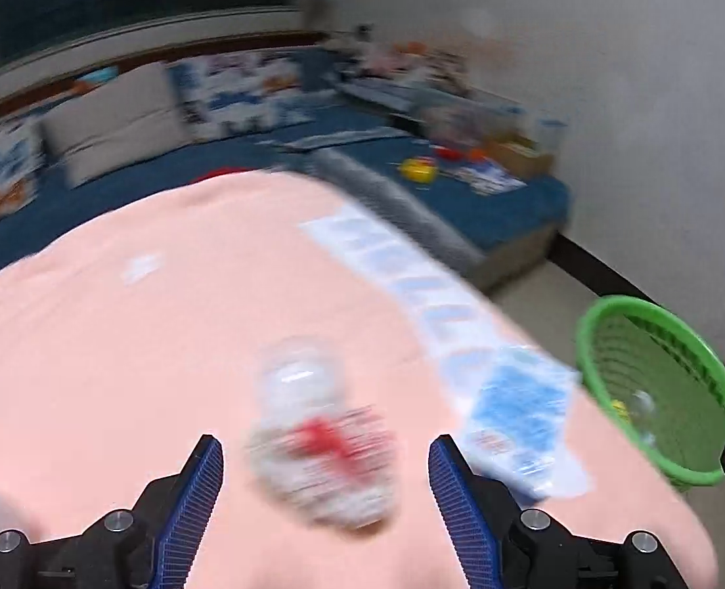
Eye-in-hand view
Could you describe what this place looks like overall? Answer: It looks like a living room, with a table covered in pink in front and a long blue corner sofa behind it. A few blurry items lie on the table, cushions and assorted things sit on the sofa, and a green basket stands to the right. Two dark gripper fingers reach in from the bottom of the picture.
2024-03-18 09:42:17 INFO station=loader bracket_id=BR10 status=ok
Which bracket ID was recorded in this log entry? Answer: The bracket ID is BR10.
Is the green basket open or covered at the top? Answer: The green basket is open at the top.
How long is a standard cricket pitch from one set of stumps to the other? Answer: A standard cricket pitch is 22 yards long, or about 20 metres.
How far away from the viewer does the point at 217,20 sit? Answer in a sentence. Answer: The camera is separated from the point at 217,20 by 208.2 centimetres.
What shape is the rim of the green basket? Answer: The rim of the green basket is round.
